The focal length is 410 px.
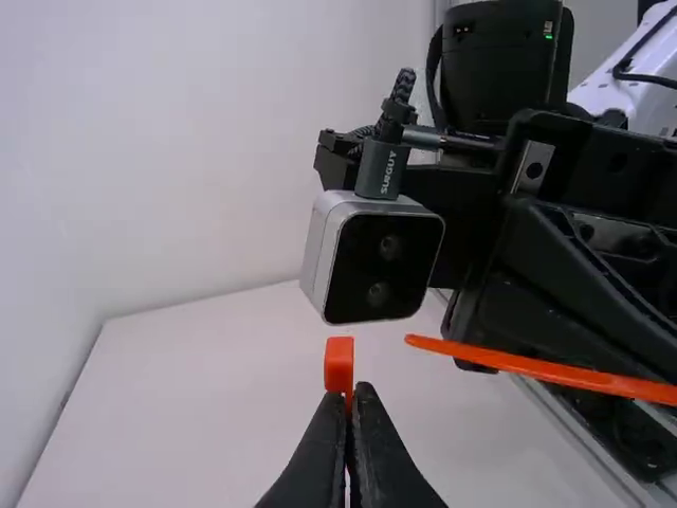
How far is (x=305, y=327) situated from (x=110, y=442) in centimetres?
35.2

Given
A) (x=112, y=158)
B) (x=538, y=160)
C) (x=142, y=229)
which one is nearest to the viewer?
(x=538, y=160)

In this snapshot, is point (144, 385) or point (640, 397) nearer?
point (640, 397)

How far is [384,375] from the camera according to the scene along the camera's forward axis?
64.4 centimetres

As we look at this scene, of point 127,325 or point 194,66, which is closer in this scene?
point 194,66

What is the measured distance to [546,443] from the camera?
503mm

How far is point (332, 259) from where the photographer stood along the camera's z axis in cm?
12.9

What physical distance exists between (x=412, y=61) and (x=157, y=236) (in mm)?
631

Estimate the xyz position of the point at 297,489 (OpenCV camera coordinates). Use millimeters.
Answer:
(-7, 31, 55)

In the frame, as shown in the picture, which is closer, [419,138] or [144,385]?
[419,138]

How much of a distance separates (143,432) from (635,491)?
0.61m

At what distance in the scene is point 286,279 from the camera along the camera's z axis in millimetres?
961

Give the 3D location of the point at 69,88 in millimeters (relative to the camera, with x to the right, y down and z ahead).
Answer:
(-479, -292, 704)

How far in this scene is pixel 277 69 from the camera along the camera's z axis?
2.547 ft

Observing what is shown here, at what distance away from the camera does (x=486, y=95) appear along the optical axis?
0.21m

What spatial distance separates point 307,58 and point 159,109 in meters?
0.29

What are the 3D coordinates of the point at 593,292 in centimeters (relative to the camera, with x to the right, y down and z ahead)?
(6.5, 0.9, 10.9)

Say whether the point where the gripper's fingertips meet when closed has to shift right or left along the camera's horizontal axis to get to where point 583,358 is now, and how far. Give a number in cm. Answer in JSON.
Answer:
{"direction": "right", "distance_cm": 6.4}

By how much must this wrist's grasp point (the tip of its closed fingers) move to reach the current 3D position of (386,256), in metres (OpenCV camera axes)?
(0.012, -0.035, 0.042)

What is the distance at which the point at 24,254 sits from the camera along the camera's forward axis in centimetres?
66.9

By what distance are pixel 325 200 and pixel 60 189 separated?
0.83 meters

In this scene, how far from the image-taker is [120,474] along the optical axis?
0.53 meters

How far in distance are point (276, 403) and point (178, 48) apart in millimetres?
627

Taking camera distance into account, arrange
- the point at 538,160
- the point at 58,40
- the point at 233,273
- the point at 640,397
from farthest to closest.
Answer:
the point at 233,273, the point at 58,40, the point at 538,160, the point at 640,397

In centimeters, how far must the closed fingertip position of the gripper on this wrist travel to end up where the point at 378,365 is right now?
59.0

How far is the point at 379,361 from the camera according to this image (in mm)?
674

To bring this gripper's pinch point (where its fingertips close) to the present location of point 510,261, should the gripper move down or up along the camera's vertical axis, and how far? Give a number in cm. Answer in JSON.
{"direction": "up", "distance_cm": 3.3}
